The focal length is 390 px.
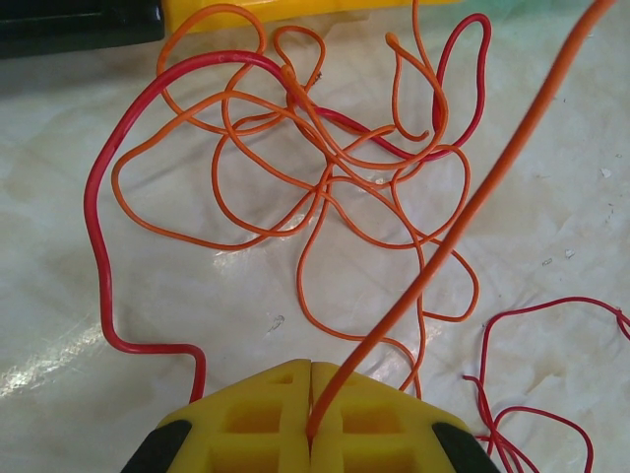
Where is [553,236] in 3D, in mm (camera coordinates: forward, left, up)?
(190, -121, 1)

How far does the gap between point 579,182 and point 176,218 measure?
200mm

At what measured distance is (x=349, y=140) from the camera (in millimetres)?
158

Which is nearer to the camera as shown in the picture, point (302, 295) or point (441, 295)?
point (302, 295)

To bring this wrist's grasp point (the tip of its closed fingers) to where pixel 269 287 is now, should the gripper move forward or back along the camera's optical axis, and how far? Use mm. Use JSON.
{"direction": "forward", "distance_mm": 46}

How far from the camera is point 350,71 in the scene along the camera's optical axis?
6.35 inches

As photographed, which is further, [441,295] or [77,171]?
[441,295]

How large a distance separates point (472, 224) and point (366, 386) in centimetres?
12.1

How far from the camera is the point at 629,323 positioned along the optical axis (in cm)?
19.8

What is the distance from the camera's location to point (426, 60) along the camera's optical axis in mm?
172

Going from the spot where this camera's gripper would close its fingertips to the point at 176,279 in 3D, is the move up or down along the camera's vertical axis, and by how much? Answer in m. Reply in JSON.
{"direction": "up", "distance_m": 0.021}

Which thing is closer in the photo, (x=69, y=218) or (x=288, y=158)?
(x=69, y=218)

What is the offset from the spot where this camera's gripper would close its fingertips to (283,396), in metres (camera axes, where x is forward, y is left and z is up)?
(-0.021, 0.005, 0.005)

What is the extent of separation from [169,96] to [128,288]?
6.6 centimetres

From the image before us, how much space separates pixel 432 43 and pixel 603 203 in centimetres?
12.6

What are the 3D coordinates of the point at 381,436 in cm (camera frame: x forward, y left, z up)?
(6.1, -1.2, -3.1)

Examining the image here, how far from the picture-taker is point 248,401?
7.2 cm

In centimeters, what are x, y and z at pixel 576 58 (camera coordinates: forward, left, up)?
(21.0, -14.7, 9.9)

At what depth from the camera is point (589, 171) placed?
0.668ft

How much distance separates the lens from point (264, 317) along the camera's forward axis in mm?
138

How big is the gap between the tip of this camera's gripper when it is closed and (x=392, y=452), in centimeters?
3.6

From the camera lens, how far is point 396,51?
0.166m

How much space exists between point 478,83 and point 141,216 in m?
0.160

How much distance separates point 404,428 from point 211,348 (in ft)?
0.273

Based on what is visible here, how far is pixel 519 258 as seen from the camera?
18.1cm
